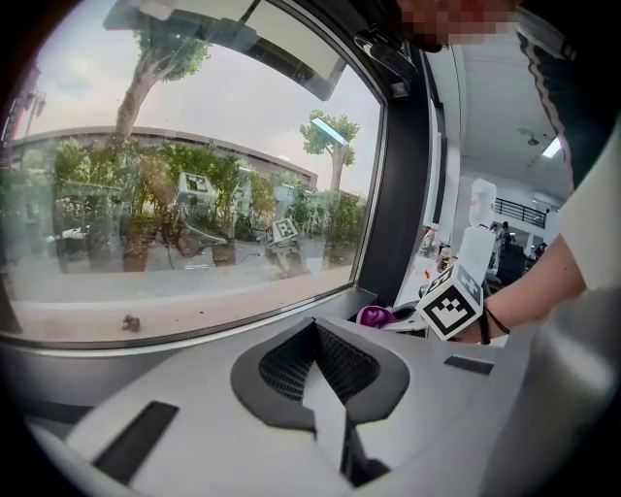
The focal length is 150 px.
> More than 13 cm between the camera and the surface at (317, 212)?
Yes.
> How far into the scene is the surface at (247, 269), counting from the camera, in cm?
Roughly 20.5 cm from the viewpoint.
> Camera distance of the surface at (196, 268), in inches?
6.1 in or so.
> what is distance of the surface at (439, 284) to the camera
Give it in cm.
Roughly 16.4 cm.
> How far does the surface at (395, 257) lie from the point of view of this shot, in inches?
Its depth is about 13.1 in.
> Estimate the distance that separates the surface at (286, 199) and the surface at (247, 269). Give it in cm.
Looks like 12.2 cm.
